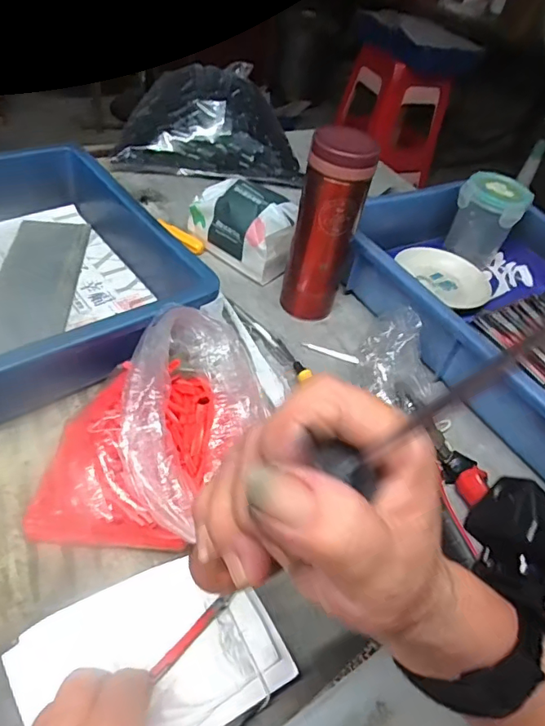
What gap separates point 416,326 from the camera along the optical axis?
519mm

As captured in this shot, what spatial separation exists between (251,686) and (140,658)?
0.062m

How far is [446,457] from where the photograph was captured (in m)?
0.432

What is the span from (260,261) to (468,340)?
0.771ft

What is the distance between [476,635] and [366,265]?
425 mm

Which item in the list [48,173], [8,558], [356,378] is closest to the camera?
[8,558]

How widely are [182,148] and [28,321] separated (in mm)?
355

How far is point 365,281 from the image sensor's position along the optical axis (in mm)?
572

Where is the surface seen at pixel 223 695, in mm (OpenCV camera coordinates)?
(-26, 177, 268)

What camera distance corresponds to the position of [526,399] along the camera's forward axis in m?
0.422

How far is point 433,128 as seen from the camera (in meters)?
2.177

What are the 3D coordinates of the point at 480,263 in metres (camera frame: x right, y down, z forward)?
(0.284, -0.137, 0.690)

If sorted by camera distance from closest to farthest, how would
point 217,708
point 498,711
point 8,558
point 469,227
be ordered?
point 498,711 → point 217,708 → point 8,558 → point 469,227

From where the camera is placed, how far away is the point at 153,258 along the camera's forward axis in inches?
19.49

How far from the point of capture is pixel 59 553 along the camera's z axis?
1.113 feet

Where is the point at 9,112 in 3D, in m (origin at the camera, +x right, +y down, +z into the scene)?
(-1.166, -1.112, 2.235)

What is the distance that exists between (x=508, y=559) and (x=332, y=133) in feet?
1.141

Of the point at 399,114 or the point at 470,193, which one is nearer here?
the point at 470,193

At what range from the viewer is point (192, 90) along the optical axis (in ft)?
2.289

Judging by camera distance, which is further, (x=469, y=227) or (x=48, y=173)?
(x=469, y=227)

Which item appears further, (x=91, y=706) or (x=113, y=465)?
(x=113, y=465)

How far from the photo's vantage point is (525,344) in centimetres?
54.8
